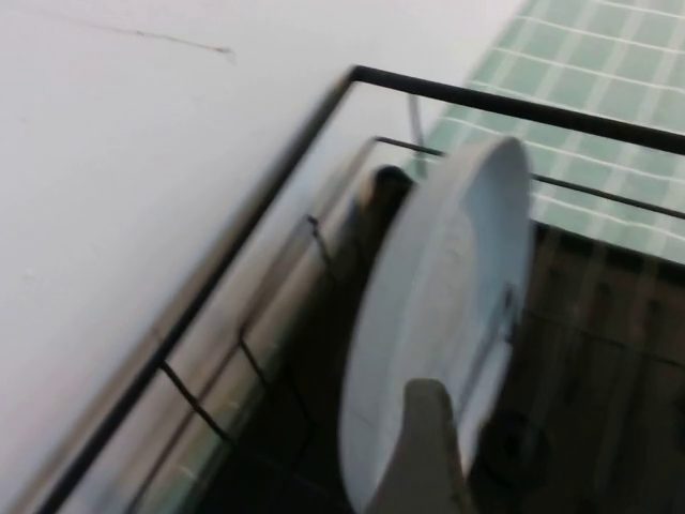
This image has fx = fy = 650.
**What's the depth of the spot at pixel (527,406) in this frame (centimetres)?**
around 40.5 centimetres

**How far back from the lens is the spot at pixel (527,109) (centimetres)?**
around 36.9 centimetres

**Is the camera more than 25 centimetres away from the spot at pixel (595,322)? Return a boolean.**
true

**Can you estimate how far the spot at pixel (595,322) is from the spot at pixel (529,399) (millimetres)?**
around 79 millimetres

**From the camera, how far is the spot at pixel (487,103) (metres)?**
around 0.380 metres

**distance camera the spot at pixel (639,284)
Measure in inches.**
around 18.1 inches

